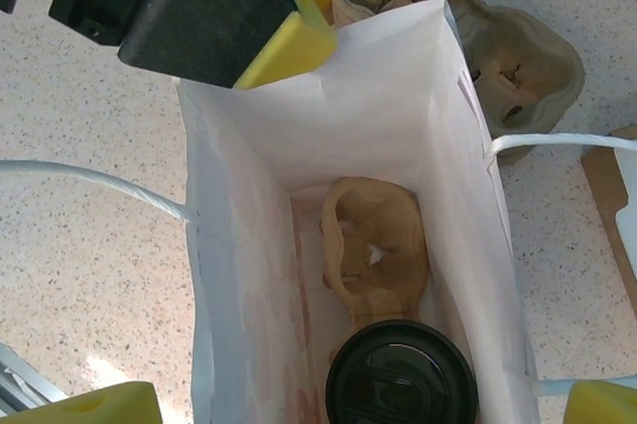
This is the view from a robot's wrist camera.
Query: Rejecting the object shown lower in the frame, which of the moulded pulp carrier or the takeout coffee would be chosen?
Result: the moulded pulp carrier
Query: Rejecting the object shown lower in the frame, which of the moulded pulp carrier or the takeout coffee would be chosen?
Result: the moulded pulp carrier
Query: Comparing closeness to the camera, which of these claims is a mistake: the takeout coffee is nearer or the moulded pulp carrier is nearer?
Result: the moulded pulp carrier is nearer
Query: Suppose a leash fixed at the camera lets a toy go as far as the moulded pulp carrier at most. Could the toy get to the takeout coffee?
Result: yes
